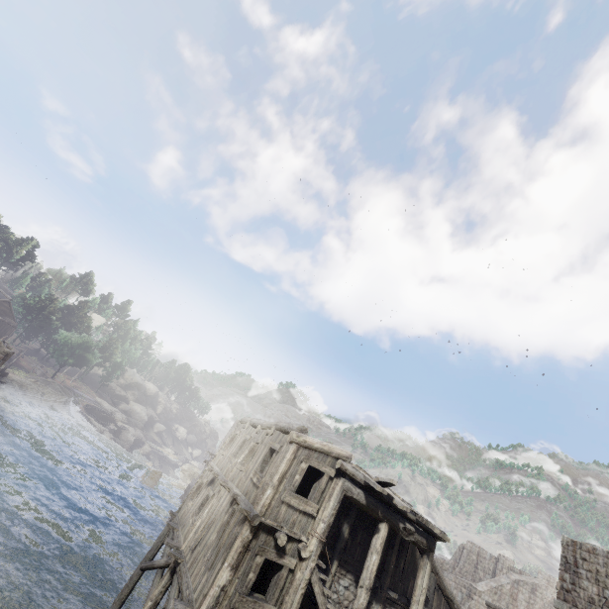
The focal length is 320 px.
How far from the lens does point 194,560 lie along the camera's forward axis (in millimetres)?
11000

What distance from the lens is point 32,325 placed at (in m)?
70.4

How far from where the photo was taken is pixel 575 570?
16.0 metres

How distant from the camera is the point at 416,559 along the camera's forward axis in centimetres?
1367

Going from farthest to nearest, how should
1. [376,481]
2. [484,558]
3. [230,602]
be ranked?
[484,558]
[376,481]
[230,602]

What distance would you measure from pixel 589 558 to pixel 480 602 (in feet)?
73.9

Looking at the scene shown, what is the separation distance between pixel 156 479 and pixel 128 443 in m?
22.0

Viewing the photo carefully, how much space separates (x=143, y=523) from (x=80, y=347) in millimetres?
50292

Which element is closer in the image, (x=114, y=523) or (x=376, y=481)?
(x=376, y=481)

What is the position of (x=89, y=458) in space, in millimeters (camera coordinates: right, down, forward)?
(-25230, 18182, 37331)

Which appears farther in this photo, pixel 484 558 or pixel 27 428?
pixel 484 558

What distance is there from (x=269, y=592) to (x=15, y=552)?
14911 millimetres

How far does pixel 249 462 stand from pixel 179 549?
425 cm

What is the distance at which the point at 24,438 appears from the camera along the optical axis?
1181 inches

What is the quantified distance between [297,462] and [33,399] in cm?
4973

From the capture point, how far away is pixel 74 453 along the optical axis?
119ft

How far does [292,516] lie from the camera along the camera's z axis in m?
10.3

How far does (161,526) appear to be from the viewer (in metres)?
29.5

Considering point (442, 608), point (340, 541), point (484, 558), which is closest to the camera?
point (340, 541)

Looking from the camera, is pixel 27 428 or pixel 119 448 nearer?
pixel 27 428

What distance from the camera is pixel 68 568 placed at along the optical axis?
16.7m

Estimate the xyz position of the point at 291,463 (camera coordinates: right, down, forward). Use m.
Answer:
(-0.43, 5.41, 10.76)

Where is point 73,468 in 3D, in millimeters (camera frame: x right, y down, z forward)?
(-22621, 16154, 31178)
